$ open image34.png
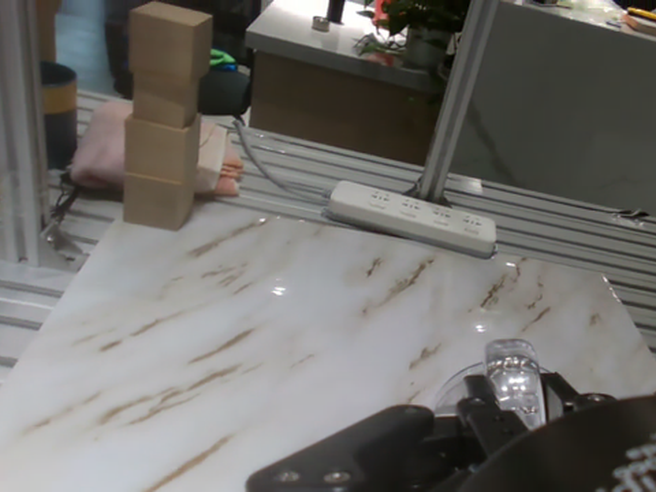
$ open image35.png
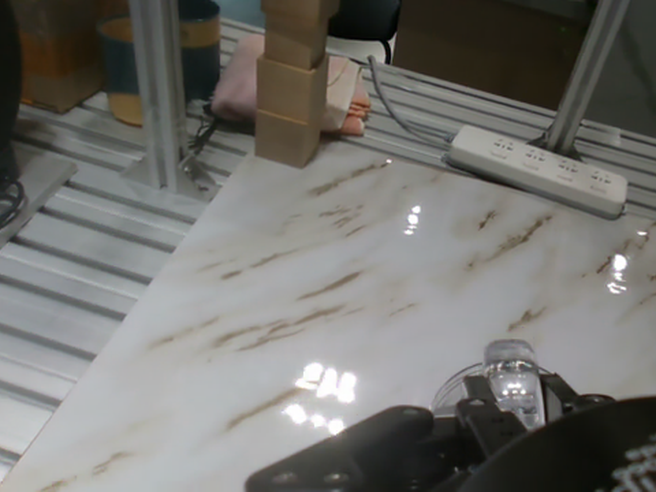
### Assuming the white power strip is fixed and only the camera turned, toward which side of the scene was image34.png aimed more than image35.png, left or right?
Right.

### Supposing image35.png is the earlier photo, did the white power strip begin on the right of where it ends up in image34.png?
Yes.

